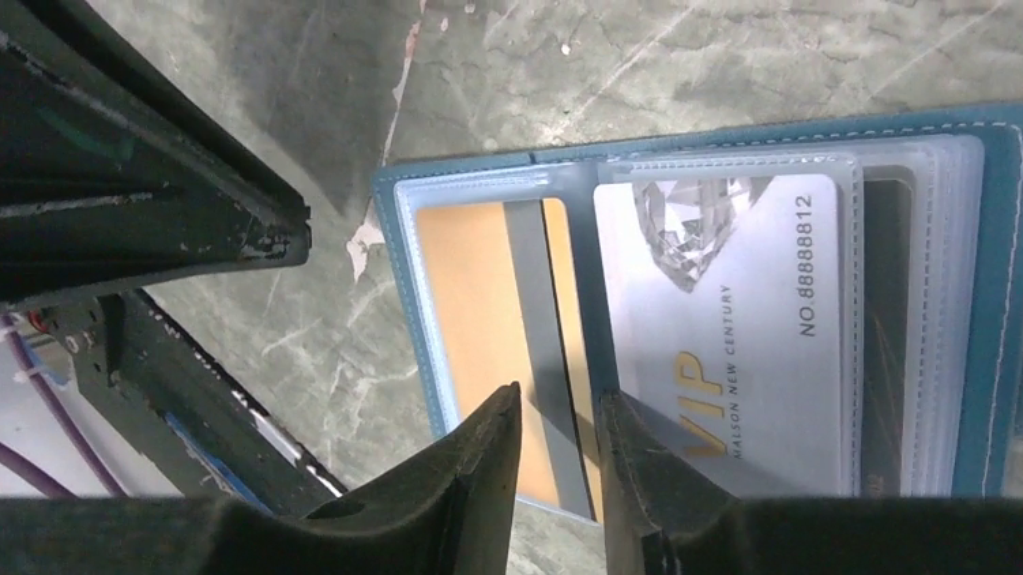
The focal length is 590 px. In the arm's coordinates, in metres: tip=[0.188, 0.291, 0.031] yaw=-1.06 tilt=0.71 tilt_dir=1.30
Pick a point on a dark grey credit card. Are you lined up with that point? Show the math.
Dark grey credit card: pixel (888, 184)
Where the gripper would land if it went straight down: (565, 392)
Gap right in the picture ≈ 0.065 m
Gap up in the picture ≈ 0.057 m
Picture right, in the arm's axes = (cos(yaw), sin(yaw)) = (cos(-1.06), sin(-1.06)) = (0.489, -0.872)
Picture up, in the arm's axes = (-sin(yaw), cos(yaw)) = (0.872, 0.489)
Move = gap right × picture right + gap up × picture up = 0.065 × (0.489, -0.872) + 0.057 × (0.872, 0.489) = (0.081, -0.029) m
New position = tip + move = (0.188, 0.291) + (0.081, -0.029) = (0.269, 0.262) m
Length of the move = √(0.081² + (-0.029)²) = 0.086 m
Lined up (within 0.02 m)? 0.086 ≥ 0.02, so no
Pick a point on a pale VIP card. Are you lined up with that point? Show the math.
Pale VIP card: pixel (719, 245)
Where the gripper would land if it went straight down: (565, 392)
Gap right in the picture ≈ 0.038 m
Gap up in the picture ≈ 0.044 m
Picture right, in the arm's axes = (cos(yaw), sin(yaw)) = (cos(-1.06), sin(-1.06)) = (0.489, -0.872)
Picture up, in the arm's axes = (-sin(yaw), cos(yaw)) = (0.872, 0.489)
Move = gap right × picture right + gap up × picture up = 0.038 × (0.489, -0.872) + 0.044 × (0.872, 0.489) = (0.057, -0.012) m
New position = tip + move = (0.188, 0.291) + (0.057, -0.012) = (0.245, 0.279) m
Length of the move = √(0.057² + (-0.012)²) = 0.058 m
Lined up (within 0.02 m)? 0.058 ≥ 0.02, so no
